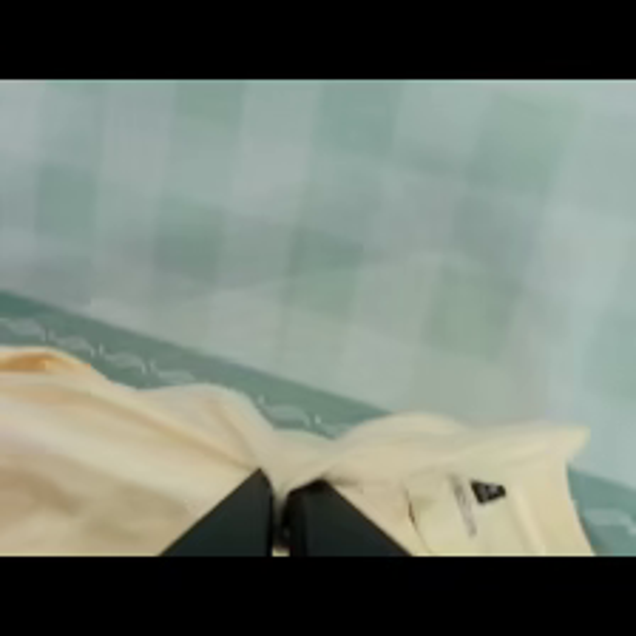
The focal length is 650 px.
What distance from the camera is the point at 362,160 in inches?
13.05

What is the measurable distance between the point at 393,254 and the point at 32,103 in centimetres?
22.5

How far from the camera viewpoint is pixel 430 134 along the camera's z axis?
31.9 cm

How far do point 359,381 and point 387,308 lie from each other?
4.6 centimetres

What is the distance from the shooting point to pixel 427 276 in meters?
0.339

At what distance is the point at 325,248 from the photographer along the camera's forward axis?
0.350 m

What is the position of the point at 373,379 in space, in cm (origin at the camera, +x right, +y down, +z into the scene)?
(5.4, 1.4, 36.4)

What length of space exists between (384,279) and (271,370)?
3.38 inches

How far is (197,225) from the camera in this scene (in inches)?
14.50

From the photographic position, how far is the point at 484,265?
1.079 ft

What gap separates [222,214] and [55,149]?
0.110 metres

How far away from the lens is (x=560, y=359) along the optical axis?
331 mm

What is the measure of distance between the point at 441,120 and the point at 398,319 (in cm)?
10.1

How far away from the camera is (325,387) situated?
37.4cm

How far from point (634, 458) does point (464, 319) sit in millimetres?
111

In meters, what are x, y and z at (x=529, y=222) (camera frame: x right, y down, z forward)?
(0.123, -0.064, 0.317)

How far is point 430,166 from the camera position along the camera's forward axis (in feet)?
1.059

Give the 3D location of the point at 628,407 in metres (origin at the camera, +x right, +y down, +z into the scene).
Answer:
(0.177, 0.027, 0.328)
